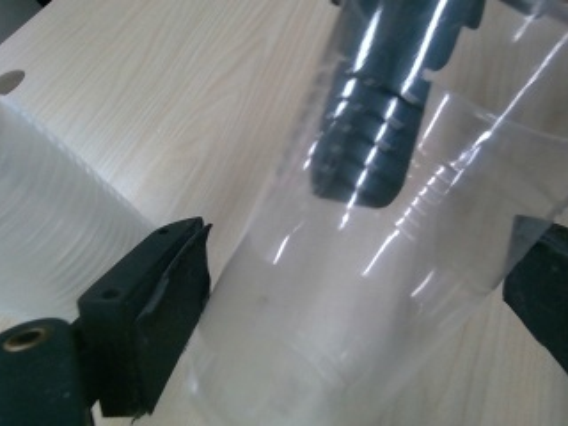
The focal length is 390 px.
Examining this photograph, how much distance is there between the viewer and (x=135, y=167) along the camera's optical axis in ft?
0.870

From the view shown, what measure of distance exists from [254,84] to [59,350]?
24.5cm

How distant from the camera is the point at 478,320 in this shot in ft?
0.474

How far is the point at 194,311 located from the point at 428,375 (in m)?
0.096

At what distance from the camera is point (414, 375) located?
14.0 cm

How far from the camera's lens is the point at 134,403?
0.233ft

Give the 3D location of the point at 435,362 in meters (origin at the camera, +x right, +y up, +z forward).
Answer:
(0.058, -0.057, 0.141)

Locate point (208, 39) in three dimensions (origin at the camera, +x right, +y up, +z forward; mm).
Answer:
(-64, 148, 336)

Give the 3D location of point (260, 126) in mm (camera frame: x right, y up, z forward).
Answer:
(-15, 55, 251)

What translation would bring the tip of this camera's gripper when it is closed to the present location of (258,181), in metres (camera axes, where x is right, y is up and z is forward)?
(-0.034, 0.025, 0.112)

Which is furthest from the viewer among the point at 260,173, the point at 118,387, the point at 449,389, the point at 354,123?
the point at 260,173

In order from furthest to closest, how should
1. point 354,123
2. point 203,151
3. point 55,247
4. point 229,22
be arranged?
1. point 229,22
2. point 203,151
3. point 55,247
4. point 354,123

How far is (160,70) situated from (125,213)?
184 mm

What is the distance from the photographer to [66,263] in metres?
0.161

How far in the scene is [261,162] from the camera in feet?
0.758

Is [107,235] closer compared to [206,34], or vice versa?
[107,235]

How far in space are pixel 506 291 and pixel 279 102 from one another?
201mm

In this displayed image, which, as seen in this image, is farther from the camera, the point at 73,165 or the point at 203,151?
the point at 203,151

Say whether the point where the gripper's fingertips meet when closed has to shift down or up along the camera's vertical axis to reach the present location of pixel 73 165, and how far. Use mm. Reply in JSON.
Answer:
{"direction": "up", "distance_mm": 27}

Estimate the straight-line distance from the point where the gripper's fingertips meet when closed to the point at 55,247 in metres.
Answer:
0.116

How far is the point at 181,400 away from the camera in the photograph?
0.166 m

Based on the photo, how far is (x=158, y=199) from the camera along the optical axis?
0.241 m

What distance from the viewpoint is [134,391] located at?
0.230ft

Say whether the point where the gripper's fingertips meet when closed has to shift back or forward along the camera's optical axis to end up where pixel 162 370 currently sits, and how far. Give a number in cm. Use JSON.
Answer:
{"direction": "back", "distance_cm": 3.4}

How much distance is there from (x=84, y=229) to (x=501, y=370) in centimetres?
17.1

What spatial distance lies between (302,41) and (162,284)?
0.261 m

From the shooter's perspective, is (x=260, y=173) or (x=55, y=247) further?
(x=260, y=173)
